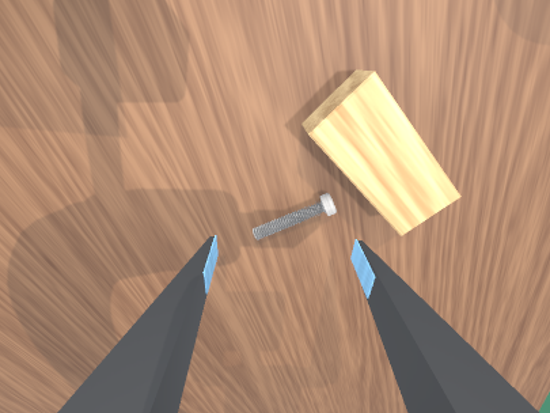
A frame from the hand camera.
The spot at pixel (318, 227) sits 160 millimeters from the camera.
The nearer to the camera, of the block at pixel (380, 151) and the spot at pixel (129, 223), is the block at pixel (380, 151).
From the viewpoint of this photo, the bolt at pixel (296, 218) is 146 millimeters away.
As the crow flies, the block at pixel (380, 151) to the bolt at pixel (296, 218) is 56 millimeters.
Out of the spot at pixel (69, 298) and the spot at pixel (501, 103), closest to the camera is the spot at pixel (501, 103).
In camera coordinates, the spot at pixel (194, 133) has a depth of 129 millimeters.
